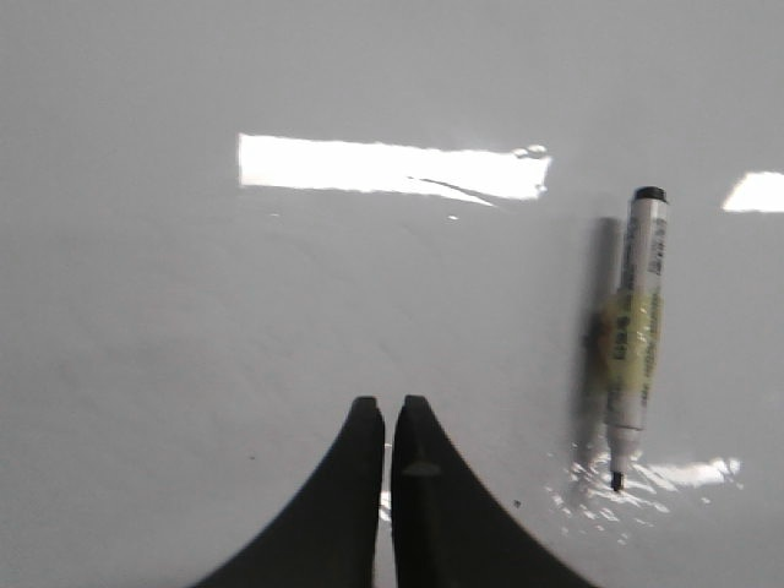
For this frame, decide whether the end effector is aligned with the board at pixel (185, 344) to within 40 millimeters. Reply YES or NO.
NO
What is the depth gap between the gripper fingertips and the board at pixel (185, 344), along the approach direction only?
The board at pixel (185, 344) is 9.3 centimeters ahead.
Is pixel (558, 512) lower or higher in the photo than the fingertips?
Pixel (558, 512) is lower in the photo.
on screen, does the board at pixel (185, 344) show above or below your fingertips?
In the picture, the board at pixel (185, 344) is above the fingertips.
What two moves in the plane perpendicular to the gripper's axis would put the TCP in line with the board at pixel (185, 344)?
The gripper should go 7.1 centimeters to the left and 2.7 centimeters down.
